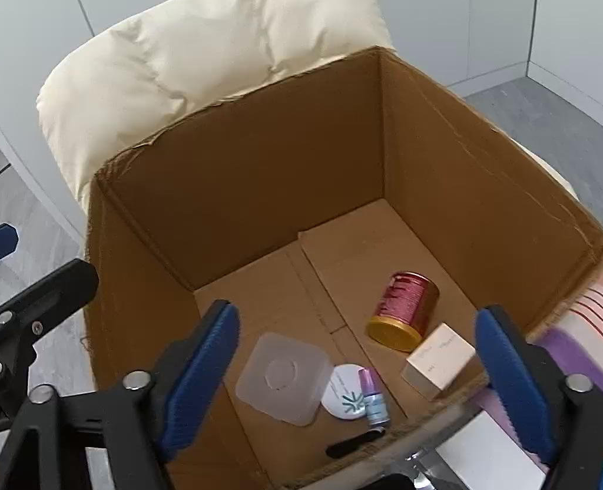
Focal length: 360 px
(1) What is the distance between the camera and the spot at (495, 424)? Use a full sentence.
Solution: Relative to the camera, the spot at (495, 424) sits at a depth of 0.254m.
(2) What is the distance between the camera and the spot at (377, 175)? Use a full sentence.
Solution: Relative to the camera, the spot at (377, 175) sits at a depth of 0.436m.
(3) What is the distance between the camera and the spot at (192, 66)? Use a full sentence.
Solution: Relative to the camera, the spot at (192, 66) sits at a depth of 0.433m.
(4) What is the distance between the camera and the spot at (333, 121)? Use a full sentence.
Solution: Relative to the camera, the spot at (333, 121) sits at a depth of 0.348m.
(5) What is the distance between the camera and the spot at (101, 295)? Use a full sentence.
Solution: Relative to the camera, the spot at (101, 295) sits at a depth of 0.225m.
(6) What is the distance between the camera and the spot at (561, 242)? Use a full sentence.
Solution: Relative to the camera, the spot at (561, 242) sits at a depth of 0.197m.
